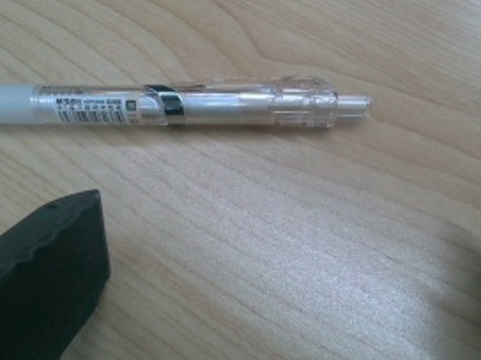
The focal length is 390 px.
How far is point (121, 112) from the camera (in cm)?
10.8
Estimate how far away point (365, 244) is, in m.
0.100
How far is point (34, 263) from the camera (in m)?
0.061
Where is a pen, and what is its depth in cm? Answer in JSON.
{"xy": [289, 101], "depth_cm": 11.0}
